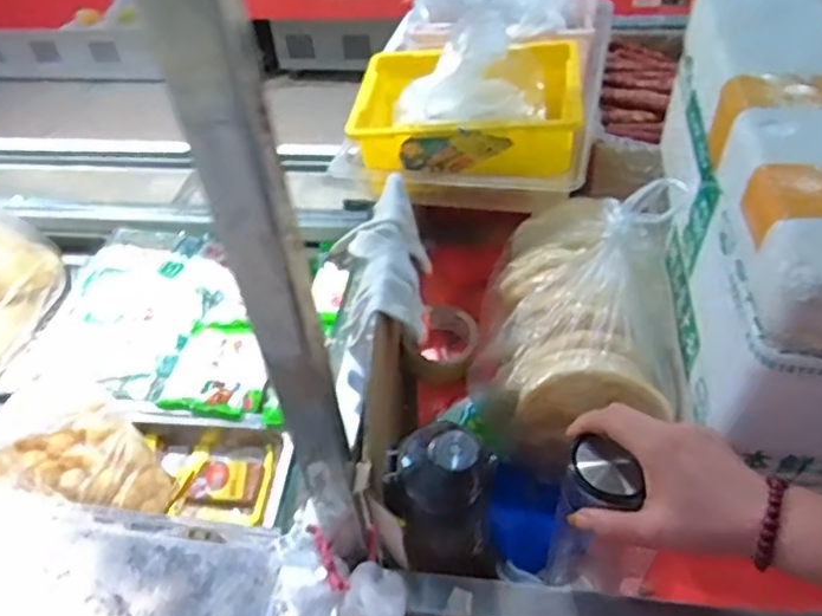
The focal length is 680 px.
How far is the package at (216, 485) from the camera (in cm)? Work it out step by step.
Edge pixels: (175, 484), (272, 484)
Actual span ≈ 14.2 cm
Span in pixels = 272 - 175 = 97 px
Distance = focal length * actual span / span in pixels = 680 * 14.2 / 97 = 99.5 cm
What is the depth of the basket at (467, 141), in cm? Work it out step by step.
Edge pixels: (350, 110), (583, 109)
Actual span ≈ 31.8 cm
Span in pixels = sqrt((583 - 350)^2 + (110 - 109)^2) = 233 px
Distance = focal length * actual span / span in pixels = 680 * 31.8 / 233 = 92.8 cm
